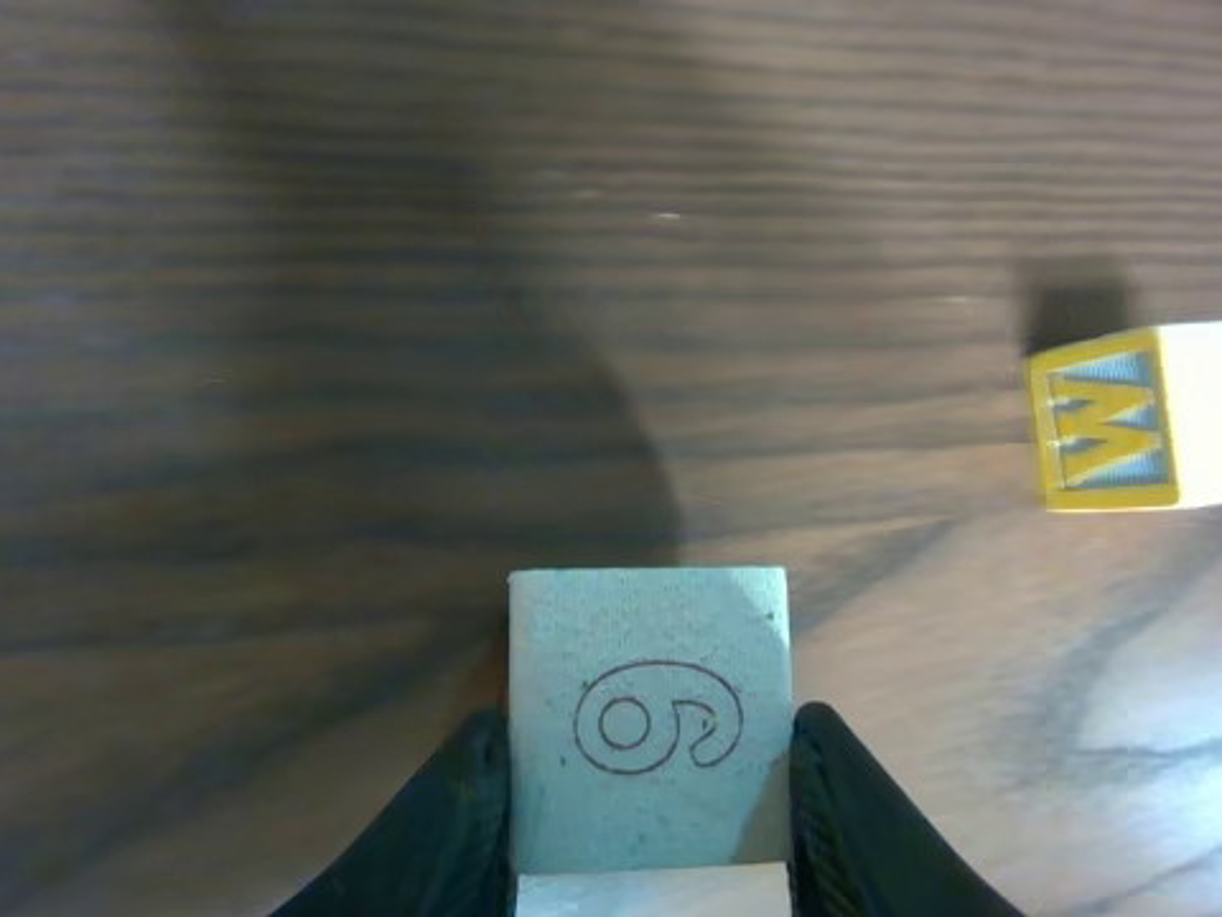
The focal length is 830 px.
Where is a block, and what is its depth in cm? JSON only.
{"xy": [647, 648], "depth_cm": 8.6}
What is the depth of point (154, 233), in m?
0.105
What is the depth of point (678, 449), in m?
0.130
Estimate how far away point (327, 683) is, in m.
0.109
